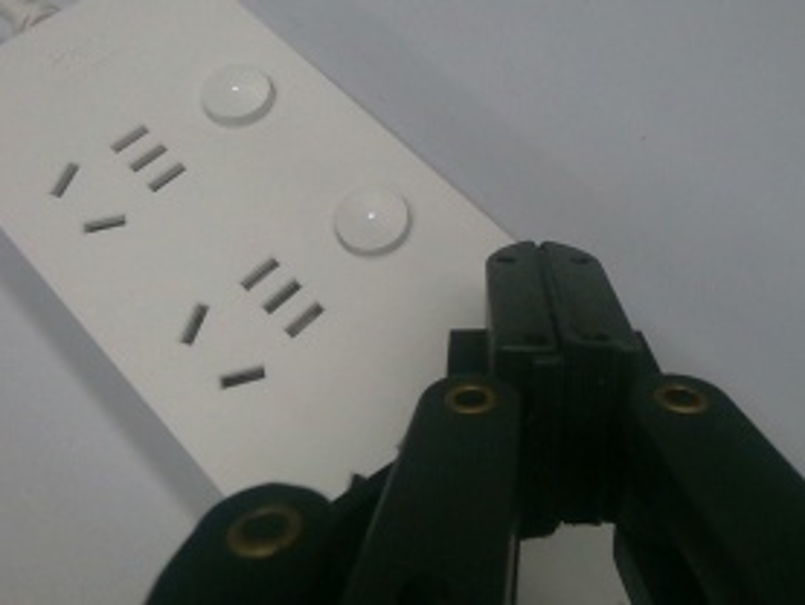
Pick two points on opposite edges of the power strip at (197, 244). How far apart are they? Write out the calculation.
Physical size ≈ 6.6 cm
Opposite edges: (92, 334), (361, 108)
Size in pixels = √((361 - 92)² + (334 - 108)²) = 351 px
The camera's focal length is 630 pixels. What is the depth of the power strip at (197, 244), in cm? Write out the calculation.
Distance from the camera = focal length · physical size / size in pixels = 630 · 6.6 / 351 = 11.8 cm
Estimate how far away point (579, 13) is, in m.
0.191
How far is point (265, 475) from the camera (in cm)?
10.1
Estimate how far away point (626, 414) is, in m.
0.069
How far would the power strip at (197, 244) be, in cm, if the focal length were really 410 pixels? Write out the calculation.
Distance from the camera = focal length · physical size / size in pixels = 410 · 6.6 / 351 = 7.7 cm
